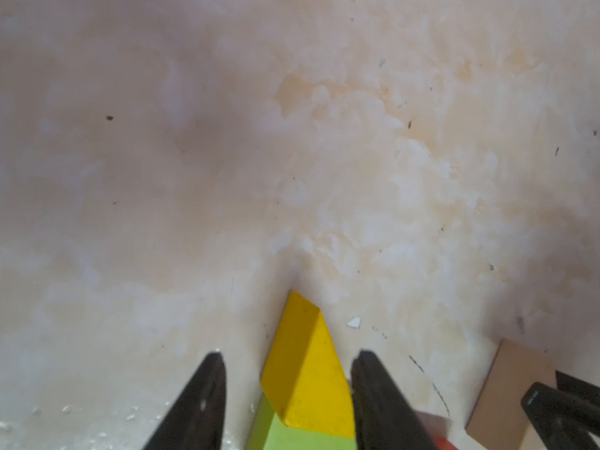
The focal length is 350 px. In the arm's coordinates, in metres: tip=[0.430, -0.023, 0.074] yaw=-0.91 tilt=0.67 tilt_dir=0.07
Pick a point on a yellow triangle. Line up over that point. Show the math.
Yellow triangle: at (307, 373)
Going straight down, the gripper lands at: (230, 311)
Gap right in the image ≈ 0.023 m
Gap up in the image ≈ -0.018 m
Image right, in the arm's axes = (cos(yaw), sin(yaw)) = (cos(-0.91), sin(-0.91)) = (0.614, -0.790)
Image up, in the arm's axes = (-sin(yaw), cos(yaw)) = (0.790, 0.614)
Move = gap right × image right + gap up × image up = 0.023 × (0.614, -0.790) + (-0.018) × (0.790, 0.614) = (0.000, -0.029) m
Target = tip + move = (0.430, -0.023) + (0.000, -0.029) = (0.430, -0.052) m
Length of the move = √(0.000² + (-0.029)²) = 0.029 m
Lined up before the move (within 0.02 m)? 0.029 ≥ 0.02, so no
